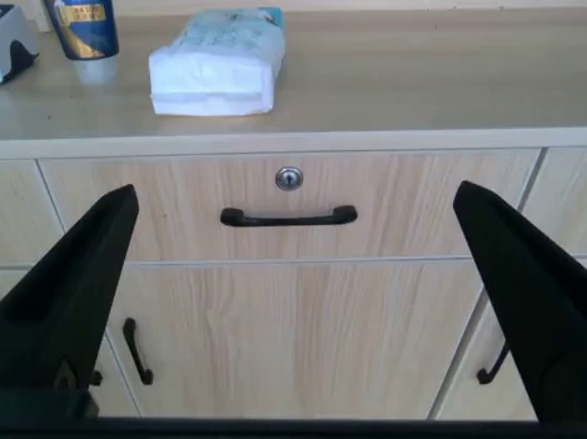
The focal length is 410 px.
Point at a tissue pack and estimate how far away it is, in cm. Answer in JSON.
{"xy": [215, 69], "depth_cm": 28.0}
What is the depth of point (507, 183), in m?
0.312
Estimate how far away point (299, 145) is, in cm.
28.2
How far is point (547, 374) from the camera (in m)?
0.082
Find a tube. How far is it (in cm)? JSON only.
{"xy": [99, 49], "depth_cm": 40.0}
